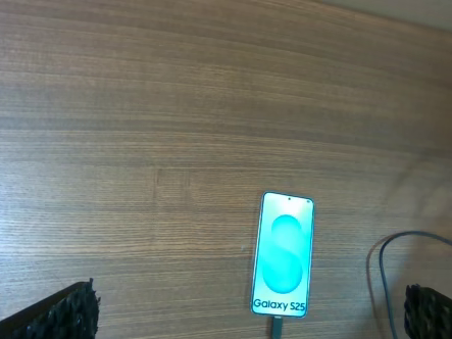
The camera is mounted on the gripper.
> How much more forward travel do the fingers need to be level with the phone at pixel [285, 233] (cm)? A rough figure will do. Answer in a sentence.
The phone at pixel [285, 233] lies ahead of the gripper tips, along the gripper axis, by 27 cm.
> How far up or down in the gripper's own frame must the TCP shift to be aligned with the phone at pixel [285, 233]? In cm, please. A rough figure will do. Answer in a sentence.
In the gripper's own frame, the vertical correction needed to align with the phone at pixel [285, 233] is 16 cm down.
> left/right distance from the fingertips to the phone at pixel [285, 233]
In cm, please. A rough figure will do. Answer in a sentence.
The left/right gap between the gripper fingers and the phone at pixel [285, 233] measures 3 cm right.
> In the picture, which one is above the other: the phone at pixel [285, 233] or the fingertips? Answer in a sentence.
In the picture, the phone at pixel [285, 233] is above the fingertips.
